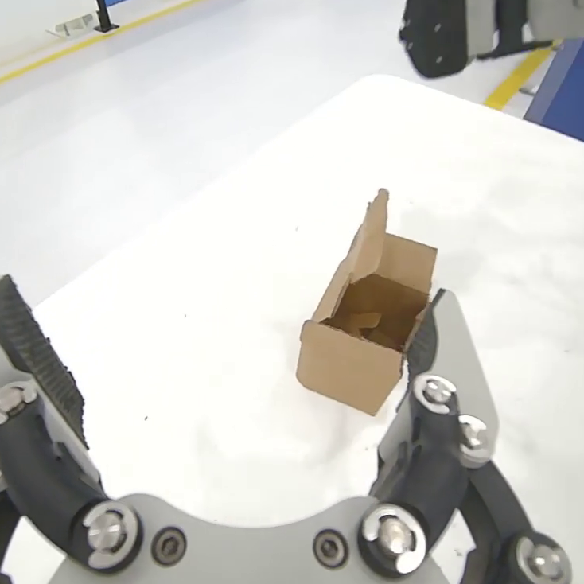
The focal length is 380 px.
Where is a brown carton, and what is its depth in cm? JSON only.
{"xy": [364, 361], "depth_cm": 27.6}
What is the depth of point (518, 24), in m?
0.211
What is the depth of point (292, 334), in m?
0.387
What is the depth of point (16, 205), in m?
1.527
